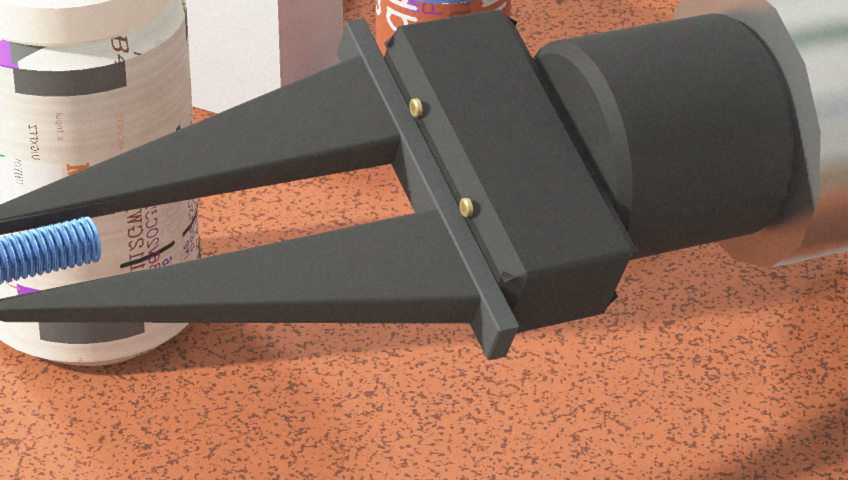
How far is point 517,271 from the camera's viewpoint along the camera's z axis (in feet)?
2.119

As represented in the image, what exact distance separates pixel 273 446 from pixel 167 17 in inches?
4.96

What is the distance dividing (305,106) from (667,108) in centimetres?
9.5

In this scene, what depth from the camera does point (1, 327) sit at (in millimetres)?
764

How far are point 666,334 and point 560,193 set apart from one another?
13.1cm

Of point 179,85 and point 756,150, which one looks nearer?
point 756,150

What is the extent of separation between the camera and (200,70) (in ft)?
2.891

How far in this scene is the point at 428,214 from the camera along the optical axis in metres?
0.659

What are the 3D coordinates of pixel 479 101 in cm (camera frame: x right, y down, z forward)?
(1.5, -3.7, 67.6)

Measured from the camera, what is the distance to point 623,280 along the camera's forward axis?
805 millimetres

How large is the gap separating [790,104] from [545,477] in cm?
12.7

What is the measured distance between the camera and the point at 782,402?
753 mm

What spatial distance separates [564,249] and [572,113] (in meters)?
0.047

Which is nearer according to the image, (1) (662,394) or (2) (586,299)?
(2) (586,299)

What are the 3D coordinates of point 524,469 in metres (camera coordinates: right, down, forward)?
(0.028, 0.065, 0.727)

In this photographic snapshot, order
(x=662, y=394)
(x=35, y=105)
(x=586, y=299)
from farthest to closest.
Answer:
(x=662, y=394)
(x=35, y=105)
(x=586, y=299)

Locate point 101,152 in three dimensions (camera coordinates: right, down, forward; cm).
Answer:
(-9.1, -2.5, 72.0)

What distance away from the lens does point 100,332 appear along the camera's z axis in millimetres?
754

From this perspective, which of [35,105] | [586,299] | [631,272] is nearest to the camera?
[586,299]

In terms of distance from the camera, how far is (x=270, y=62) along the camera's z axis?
86.4 centimetres

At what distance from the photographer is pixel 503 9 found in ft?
2.727

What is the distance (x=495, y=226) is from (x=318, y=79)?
2.61 inches
